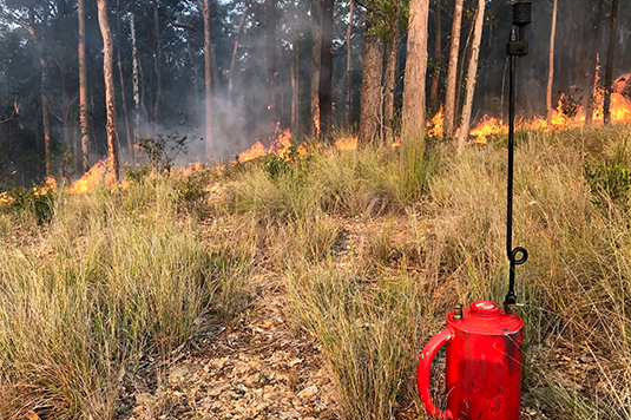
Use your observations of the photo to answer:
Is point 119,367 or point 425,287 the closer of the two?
point 119,367

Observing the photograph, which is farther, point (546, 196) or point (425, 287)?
point (546, 196)

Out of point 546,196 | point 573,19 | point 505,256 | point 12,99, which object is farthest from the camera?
point 12,99

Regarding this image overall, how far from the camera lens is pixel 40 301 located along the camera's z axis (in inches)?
100

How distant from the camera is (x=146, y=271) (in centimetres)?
302

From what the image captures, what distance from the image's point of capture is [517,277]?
8.53 ft

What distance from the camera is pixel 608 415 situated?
182 centimetres

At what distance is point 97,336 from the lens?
248 centimetres

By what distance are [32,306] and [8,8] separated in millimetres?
31622

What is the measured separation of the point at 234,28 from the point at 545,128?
3224 centimetres

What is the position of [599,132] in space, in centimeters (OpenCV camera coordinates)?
(513, -139, 806)

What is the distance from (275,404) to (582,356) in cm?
156

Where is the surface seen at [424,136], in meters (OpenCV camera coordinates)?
(1.51, -1.03, 6.24)

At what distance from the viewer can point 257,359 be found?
2.66 m

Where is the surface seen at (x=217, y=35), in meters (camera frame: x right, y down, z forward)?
(-7.27, -12.92, 33.23)

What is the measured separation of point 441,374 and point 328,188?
10.1ft

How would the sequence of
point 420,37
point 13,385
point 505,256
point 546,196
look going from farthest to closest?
1. point 420,37
2. point 546,196
3. point 505,256
4. point 13,385

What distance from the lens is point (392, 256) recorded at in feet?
11.7

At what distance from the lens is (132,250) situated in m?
3.18

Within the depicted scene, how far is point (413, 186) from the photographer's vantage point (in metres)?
5.04

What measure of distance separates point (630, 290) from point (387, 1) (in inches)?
230

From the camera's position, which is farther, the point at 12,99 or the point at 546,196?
the point at 12,99

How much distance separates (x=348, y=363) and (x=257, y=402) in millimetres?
569
